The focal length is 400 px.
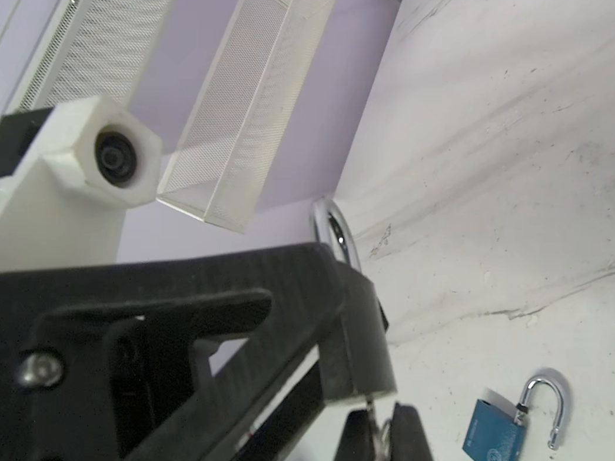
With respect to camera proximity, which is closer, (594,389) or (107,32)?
(594,389)

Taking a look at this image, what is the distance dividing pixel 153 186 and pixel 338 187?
18.86 inches

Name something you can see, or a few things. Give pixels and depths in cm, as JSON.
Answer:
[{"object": "key", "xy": [377, 441], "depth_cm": 8.5}]

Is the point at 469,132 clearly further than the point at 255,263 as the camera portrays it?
Yes

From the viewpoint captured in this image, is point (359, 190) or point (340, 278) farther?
point (359, 190)

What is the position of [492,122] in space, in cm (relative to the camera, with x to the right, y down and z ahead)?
(18.5, -10.1, 36.3)

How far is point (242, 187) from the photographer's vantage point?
0.490m

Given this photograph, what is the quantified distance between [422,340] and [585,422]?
0.512 ft

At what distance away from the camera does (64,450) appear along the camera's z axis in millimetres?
89

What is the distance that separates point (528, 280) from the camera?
0.922 ft

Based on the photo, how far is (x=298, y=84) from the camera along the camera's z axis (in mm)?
510

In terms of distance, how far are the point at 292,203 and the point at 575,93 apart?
45.3 centimetres

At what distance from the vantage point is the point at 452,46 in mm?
467

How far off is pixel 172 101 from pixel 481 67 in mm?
407

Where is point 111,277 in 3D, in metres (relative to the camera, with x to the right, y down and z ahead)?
(-0.042, 0.009, 0.099)

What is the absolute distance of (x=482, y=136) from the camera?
0.371 meters

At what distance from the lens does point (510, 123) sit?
1.125ft

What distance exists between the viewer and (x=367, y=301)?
97mm
